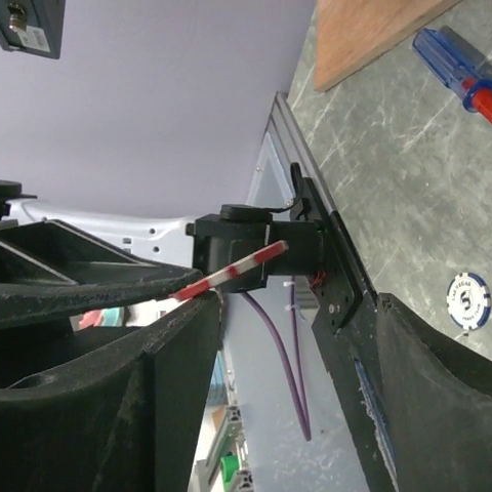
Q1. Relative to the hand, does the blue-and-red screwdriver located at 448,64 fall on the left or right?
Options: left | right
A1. right

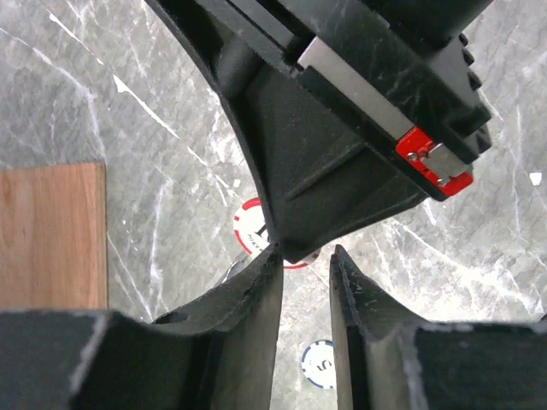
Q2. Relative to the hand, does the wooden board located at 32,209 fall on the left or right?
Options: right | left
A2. left

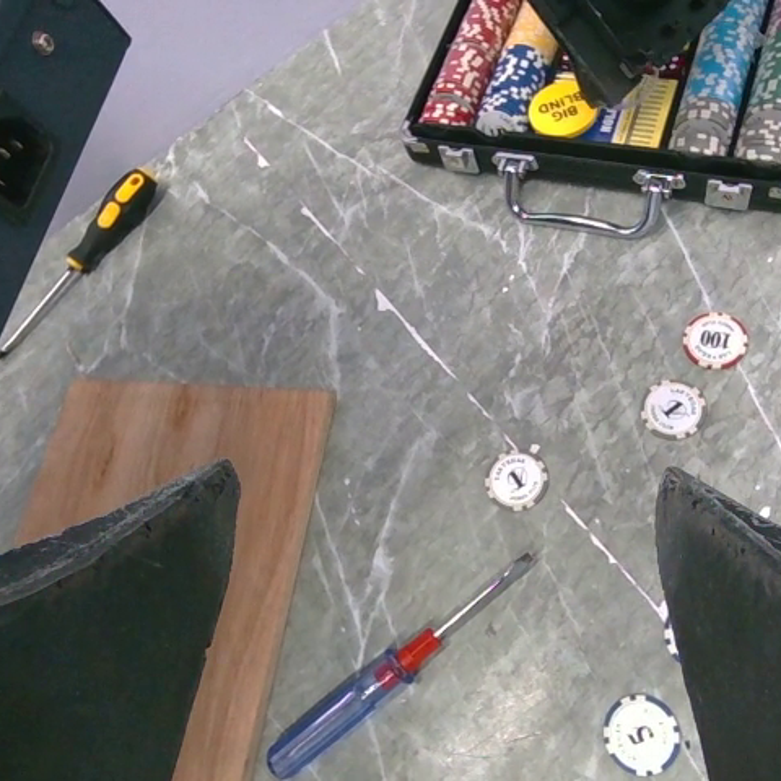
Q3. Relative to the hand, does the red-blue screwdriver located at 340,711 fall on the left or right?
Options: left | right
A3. left

